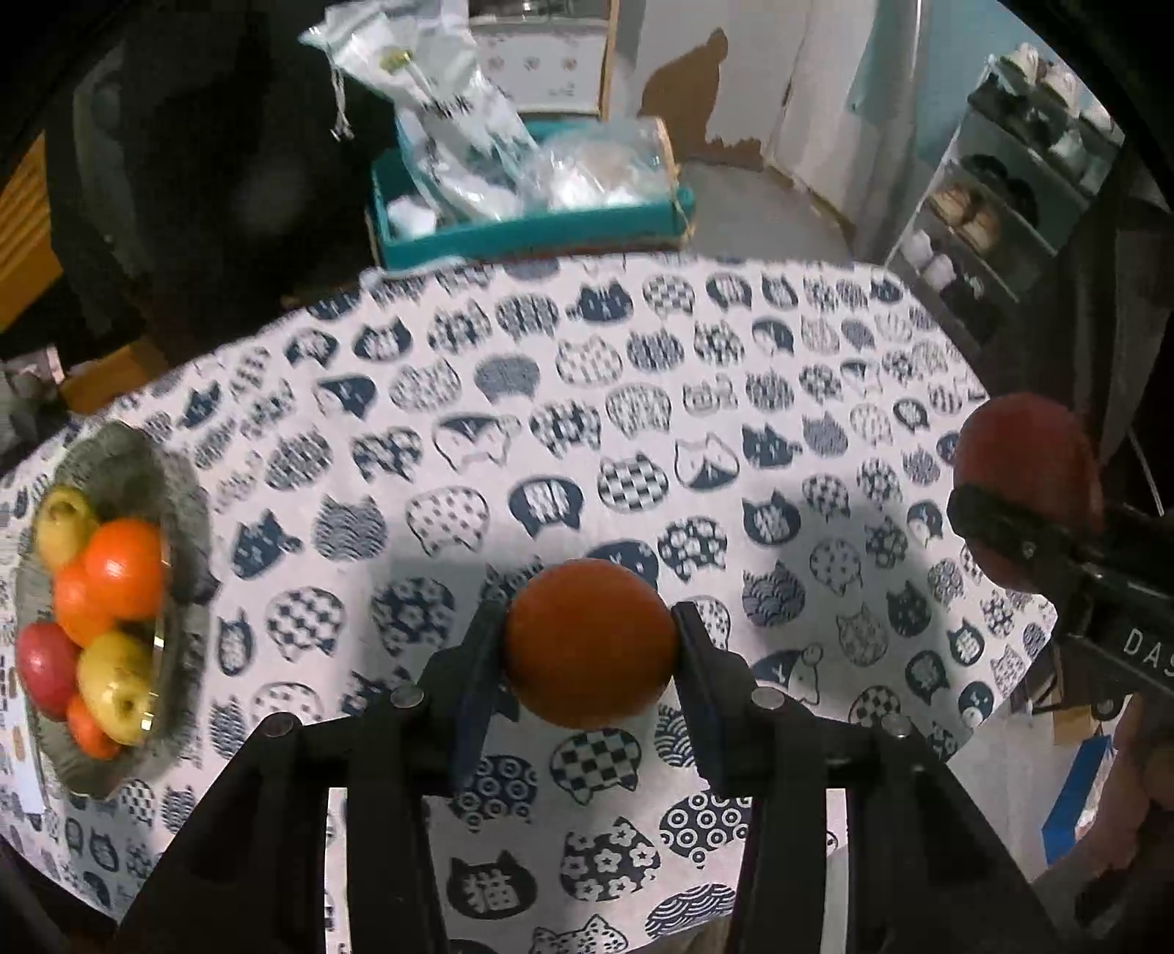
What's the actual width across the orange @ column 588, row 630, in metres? 0.040 metres.
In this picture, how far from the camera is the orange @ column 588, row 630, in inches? 3.8 inches.
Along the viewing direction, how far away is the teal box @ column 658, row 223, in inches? 17.0 inches.
